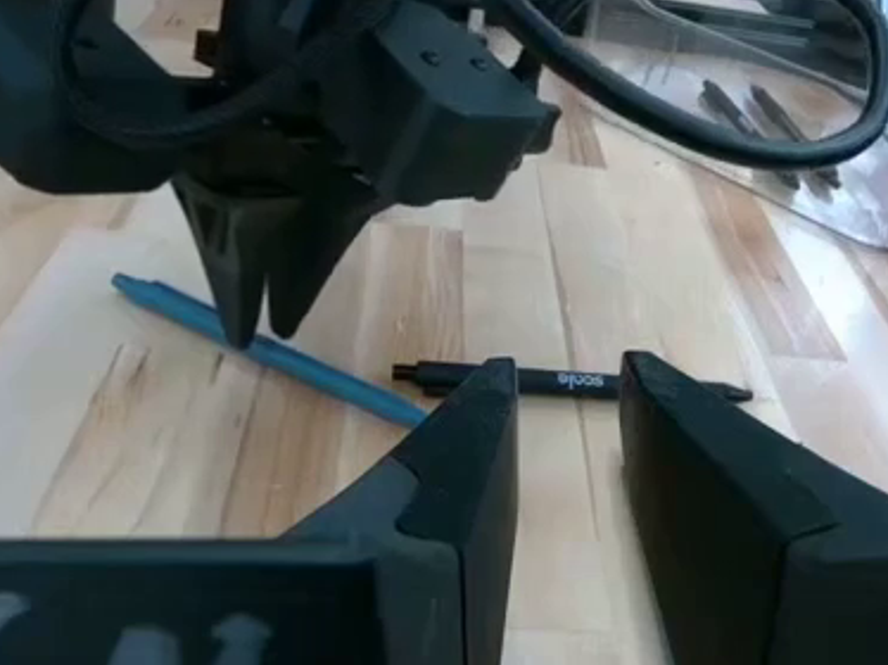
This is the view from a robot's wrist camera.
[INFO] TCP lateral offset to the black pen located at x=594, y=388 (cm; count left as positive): -2.9
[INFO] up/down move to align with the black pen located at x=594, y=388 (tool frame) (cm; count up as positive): -9.8
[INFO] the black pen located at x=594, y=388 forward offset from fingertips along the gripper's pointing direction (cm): 17.1
